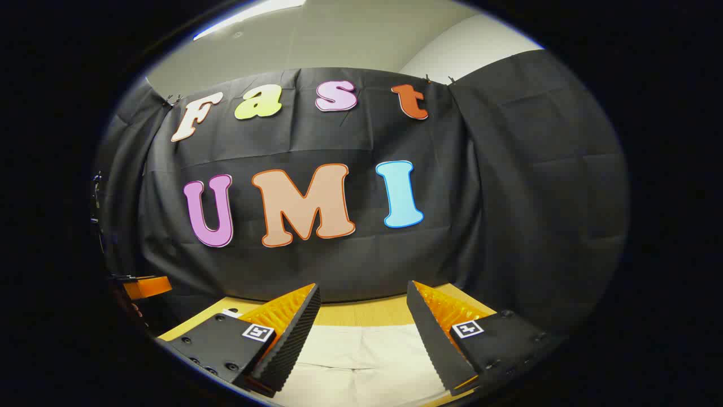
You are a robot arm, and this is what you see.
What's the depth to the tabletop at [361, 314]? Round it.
Measured from the camera, the tabletop at [361, 314] is 0.53 m away.
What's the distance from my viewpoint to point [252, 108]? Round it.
The depth at point [252, 108] is 0.48 m.
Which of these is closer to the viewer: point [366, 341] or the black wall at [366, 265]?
For point [366, 341] versus the black wall at [366, 265], closer to the camera is point [366, 341].
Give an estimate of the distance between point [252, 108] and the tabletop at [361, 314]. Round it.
distance from point [252, 108] to the tabletop at [361, 314] is roughly 0.94 m
